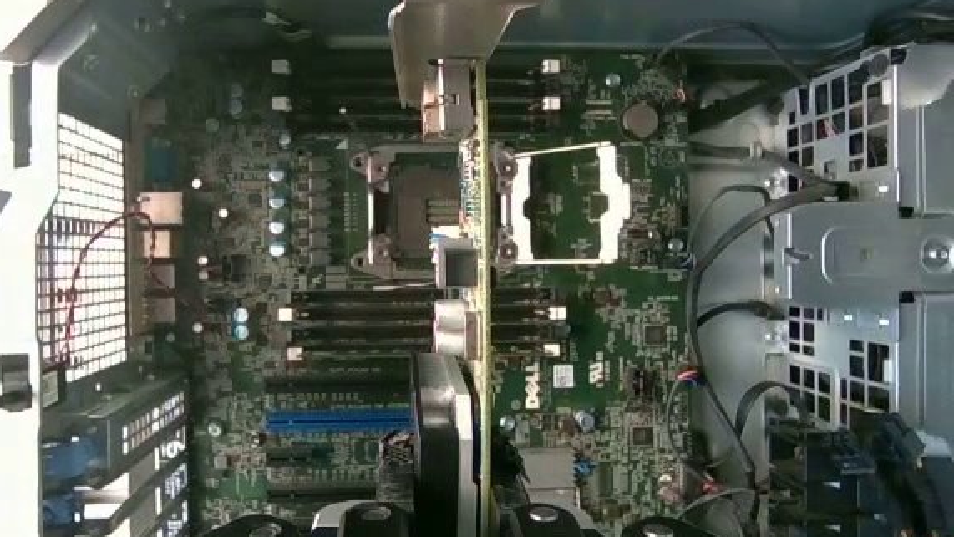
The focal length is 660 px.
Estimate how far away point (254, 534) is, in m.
0.098
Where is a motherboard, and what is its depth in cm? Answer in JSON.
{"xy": [321, 204], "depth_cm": 36.7}
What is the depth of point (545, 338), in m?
0.371
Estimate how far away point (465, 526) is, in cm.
12.8
